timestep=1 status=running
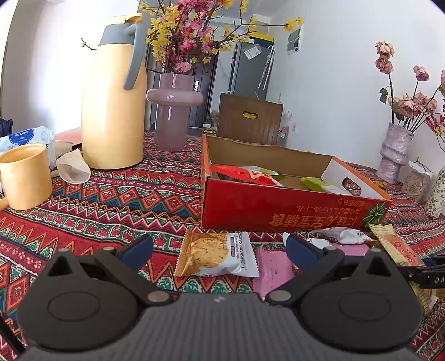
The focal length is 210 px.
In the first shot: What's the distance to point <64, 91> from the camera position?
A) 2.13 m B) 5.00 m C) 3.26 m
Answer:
A)
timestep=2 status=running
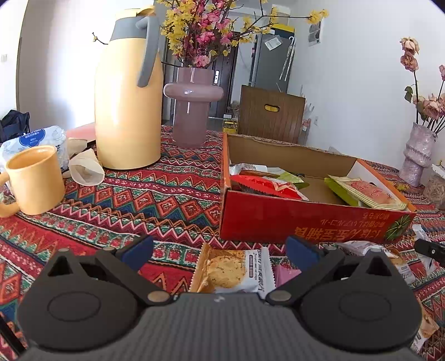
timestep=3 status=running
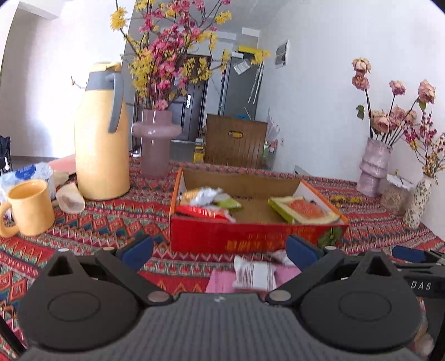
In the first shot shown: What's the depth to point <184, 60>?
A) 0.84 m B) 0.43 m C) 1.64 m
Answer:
B)
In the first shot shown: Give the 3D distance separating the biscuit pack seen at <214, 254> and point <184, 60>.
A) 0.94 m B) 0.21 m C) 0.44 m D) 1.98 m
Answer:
C)
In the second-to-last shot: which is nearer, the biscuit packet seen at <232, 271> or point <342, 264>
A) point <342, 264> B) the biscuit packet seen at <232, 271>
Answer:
A)
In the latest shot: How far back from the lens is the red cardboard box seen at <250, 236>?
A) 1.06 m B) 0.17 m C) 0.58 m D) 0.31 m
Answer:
D)
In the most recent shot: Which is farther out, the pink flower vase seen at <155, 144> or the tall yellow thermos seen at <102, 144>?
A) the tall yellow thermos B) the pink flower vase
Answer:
B)
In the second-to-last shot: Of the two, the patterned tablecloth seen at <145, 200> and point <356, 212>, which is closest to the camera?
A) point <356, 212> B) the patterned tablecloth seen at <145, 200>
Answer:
A)
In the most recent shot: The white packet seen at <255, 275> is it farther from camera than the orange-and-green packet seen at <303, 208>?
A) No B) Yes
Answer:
A)
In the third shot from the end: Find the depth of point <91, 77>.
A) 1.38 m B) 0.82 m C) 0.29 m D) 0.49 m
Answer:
C)
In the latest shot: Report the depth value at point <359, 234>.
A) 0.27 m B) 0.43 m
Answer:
B)
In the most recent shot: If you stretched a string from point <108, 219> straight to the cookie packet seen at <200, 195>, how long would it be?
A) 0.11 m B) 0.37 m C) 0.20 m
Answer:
C)
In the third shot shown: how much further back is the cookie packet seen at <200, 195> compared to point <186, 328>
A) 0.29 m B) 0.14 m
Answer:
A)
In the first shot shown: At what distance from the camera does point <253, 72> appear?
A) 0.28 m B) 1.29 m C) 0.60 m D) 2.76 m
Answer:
D)
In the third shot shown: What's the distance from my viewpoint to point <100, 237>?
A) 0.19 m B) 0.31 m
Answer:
B)
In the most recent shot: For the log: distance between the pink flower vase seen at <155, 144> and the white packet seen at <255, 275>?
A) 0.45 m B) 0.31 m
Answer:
A)
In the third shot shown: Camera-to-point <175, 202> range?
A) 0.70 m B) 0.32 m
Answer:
B)
